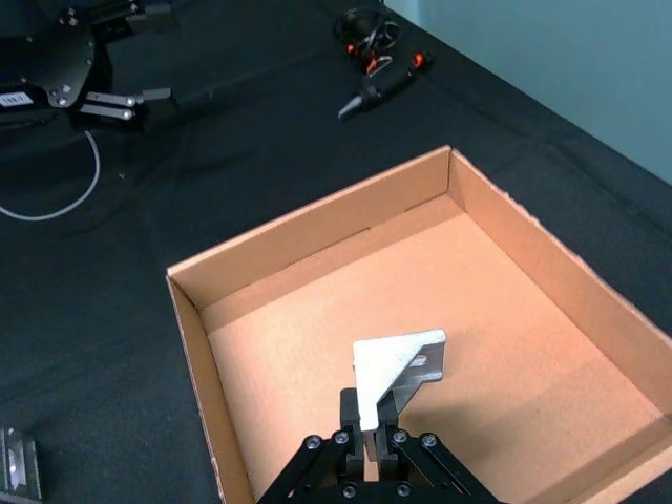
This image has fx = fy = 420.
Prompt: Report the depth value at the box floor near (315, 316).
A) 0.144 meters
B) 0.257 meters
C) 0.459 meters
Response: B) 0.257 meters

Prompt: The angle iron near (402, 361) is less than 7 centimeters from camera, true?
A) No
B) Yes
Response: A) No

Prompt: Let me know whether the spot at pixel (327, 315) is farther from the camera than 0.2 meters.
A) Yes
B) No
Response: A) Yes

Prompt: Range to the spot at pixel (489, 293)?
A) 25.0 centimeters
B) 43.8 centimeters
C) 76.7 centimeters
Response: A) 25.0 centimeters

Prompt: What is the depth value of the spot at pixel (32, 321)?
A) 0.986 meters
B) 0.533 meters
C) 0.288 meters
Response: C) 0.288 meters

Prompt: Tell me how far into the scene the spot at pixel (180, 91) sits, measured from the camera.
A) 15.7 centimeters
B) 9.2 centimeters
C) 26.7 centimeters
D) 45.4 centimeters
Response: D) 45.4 centimeters

